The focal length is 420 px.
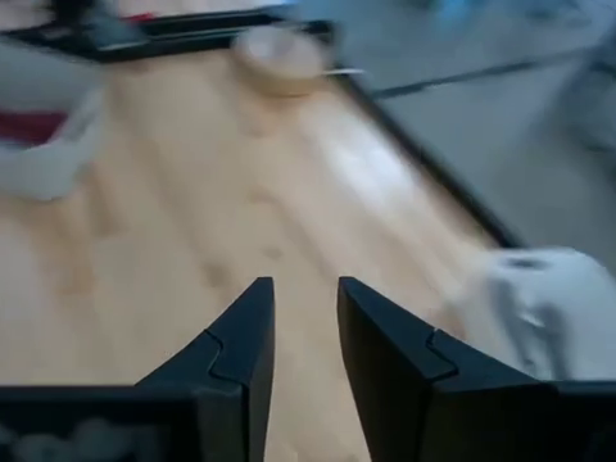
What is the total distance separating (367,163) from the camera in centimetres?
58.1

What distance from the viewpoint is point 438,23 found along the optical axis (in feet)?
10.051

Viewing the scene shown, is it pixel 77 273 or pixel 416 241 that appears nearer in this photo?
pixel 77 273

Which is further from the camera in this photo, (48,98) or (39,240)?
(48,98)

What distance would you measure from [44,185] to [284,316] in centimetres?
26.9

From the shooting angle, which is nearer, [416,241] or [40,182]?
[40,182]

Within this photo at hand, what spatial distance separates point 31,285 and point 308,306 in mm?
259

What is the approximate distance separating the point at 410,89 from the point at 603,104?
1317 mm

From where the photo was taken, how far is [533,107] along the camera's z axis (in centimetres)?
271.4

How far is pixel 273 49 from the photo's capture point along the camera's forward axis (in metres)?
0.626

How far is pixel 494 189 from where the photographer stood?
210.7 cm

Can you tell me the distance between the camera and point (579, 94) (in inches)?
114.27

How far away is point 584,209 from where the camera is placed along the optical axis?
218.5 cm

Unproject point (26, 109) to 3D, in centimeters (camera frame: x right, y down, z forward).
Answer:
(-32.4, -14.0, 45.0)

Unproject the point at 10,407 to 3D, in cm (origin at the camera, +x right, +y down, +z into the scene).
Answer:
(-2.3, 1.4, 3.0)

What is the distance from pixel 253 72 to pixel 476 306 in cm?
43.0

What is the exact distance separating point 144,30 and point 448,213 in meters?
0.505

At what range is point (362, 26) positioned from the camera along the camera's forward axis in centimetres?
272.2

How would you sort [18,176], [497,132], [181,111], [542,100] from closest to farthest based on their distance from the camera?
[18,176], [181,111], [497,132], [542,100]

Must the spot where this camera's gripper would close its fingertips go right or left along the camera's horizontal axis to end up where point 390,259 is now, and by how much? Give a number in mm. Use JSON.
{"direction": "right", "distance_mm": 93}

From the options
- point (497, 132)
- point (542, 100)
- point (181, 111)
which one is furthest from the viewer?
point (542, 100)

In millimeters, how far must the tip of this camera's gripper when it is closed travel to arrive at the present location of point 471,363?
50

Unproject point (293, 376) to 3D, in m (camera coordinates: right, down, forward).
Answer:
(-0.014, 0.131, 0.376)

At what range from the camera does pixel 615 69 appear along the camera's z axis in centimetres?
270.3

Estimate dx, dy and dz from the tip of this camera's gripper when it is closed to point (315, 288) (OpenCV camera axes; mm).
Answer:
(5, 41, 328)

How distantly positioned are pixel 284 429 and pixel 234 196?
0.253m

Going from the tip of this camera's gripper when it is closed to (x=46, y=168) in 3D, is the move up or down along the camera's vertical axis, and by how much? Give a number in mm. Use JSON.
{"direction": "up", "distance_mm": 77}
